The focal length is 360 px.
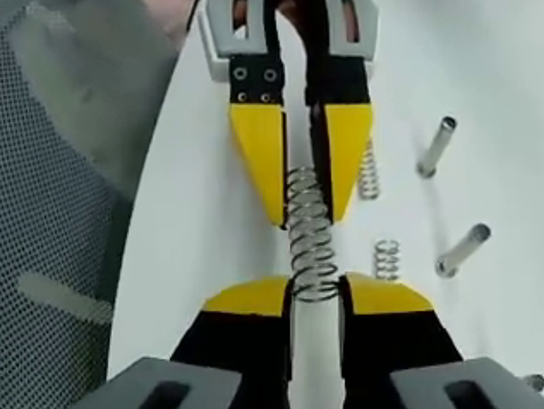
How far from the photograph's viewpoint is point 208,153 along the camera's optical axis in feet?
0.935

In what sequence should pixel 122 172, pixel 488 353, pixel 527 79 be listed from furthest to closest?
pixel 527 79, pixel 122 172, pixel 488 353

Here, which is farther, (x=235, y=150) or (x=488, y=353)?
(x=235, y=150)

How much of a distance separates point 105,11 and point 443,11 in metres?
0.405

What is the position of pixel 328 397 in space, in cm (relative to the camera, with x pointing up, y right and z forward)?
(-11.8, 3.0, 19.4)

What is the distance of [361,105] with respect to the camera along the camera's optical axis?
15.6 centimetres

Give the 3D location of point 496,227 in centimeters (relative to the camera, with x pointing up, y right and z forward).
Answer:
(-2.6, 16.8, 23.9)

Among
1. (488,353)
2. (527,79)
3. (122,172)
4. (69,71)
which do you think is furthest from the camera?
(527,79)

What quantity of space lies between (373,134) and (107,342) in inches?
10.59

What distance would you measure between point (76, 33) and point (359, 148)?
23.6 cm

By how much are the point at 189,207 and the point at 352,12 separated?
0.174m

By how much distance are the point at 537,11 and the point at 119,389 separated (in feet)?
2.108

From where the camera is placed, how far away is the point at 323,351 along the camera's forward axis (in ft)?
0.685

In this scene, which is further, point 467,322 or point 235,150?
point 235,150

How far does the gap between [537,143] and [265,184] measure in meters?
0.282

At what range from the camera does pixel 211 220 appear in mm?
256

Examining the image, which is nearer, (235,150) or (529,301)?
(529,301)

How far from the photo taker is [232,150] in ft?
0.939

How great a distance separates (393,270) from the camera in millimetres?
230

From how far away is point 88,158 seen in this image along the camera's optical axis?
0.251 metres

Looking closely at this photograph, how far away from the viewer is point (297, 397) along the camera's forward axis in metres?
0.195

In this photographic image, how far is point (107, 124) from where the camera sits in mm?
269

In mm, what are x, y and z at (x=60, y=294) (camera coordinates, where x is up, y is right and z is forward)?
(-71, -145, 218)
